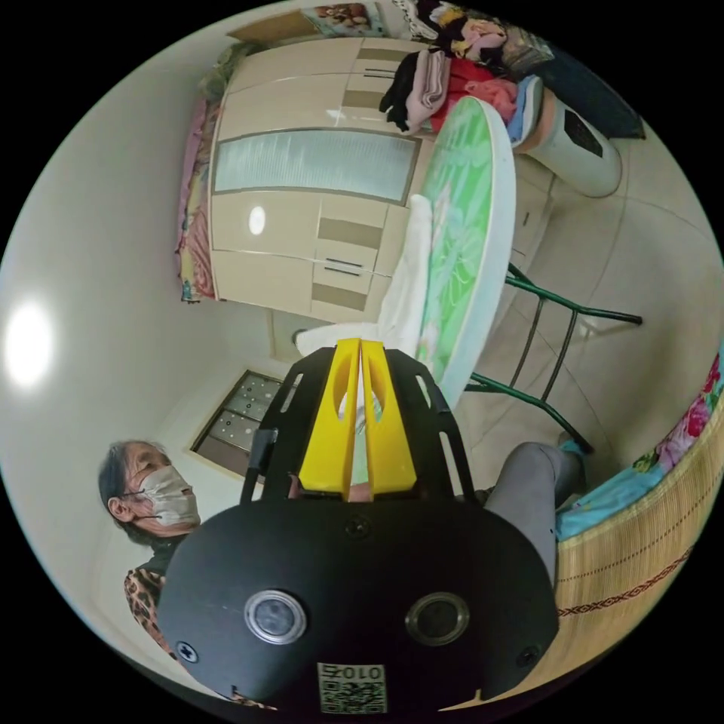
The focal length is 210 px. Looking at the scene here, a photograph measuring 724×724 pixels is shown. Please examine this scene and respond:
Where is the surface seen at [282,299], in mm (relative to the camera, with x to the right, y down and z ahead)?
(-677, -584, 1649)

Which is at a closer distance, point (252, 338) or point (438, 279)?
point (438, 279)

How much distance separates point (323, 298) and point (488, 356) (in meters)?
1.416

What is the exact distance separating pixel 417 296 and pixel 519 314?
4.778 ft

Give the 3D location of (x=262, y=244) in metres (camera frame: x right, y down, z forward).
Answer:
(-0.770, -0.950, 1.344)

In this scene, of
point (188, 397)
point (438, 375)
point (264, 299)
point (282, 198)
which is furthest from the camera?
point (188, 397)

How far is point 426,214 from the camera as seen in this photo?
0.287 meters

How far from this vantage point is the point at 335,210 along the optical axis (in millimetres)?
1135

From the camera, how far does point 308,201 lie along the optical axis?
3.648 ft

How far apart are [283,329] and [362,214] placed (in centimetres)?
201.3

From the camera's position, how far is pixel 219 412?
2.475 metres

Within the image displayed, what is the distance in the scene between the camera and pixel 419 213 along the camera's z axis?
291mm

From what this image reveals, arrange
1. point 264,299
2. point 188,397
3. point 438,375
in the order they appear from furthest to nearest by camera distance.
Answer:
1. point 188,397
2. point 264,299
3. point 438,375

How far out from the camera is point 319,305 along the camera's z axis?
1.635m

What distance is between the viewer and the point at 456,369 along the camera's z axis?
138 millimetres

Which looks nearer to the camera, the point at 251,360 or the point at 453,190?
the point at 453,190

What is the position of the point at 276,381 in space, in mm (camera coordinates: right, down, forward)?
(-1327, 186, 3082)

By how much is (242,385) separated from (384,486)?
3.388m

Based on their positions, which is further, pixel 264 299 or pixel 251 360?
pixel 251 360

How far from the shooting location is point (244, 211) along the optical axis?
117.3 centimetres

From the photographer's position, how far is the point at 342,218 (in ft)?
3.833

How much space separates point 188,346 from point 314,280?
2077 mm

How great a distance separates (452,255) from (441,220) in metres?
0.113
